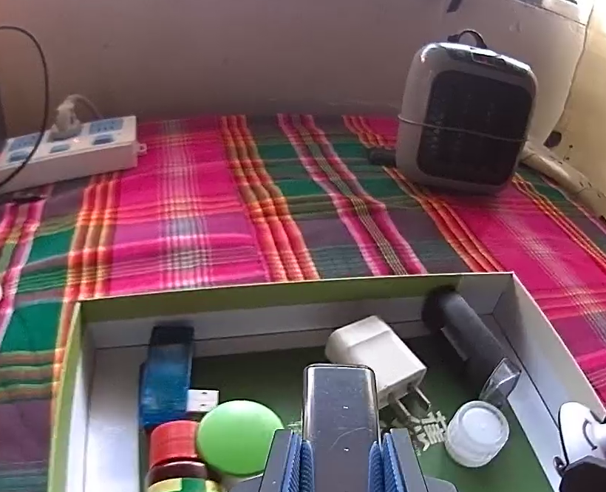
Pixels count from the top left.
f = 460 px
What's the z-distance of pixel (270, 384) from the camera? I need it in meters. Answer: 0.214 m
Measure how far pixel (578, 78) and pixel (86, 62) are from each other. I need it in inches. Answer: 24.5 in
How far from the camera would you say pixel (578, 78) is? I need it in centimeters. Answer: 50.9 cm
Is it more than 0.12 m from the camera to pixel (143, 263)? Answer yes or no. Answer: yes
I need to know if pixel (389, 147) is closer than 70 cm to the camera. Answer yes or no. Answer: yes
